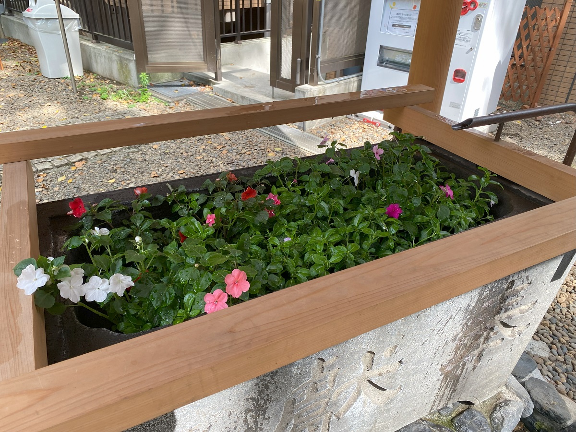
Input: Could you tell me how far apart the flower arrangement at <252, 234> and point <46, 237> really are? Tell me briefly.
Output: A string stretched from the flower arrangement at <252, 234> to point <46, 237> would measure 15.3 inches.
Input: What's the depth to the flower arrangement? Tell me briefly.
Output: The flower arrangement appears at a camera distance of 43.8 inches.
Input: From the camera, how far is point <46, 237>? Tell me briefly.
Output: The camera is separated from point <46, 237> by 41.8 inches.
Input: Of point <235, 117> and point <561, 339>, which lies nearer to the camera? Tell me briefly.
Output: Checking point <235, 117> against point <561, 339>, the one with less depth is point <235, 117>.
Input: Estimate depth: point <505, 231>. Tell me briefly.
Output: Seen from the camera, point <505, 231> lies at a depth of 37.1 inches.
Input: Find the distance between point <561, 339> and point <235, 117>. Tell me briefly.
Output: Going straight from point <561, 339> to point <235, 117> covers 41.3 inches.
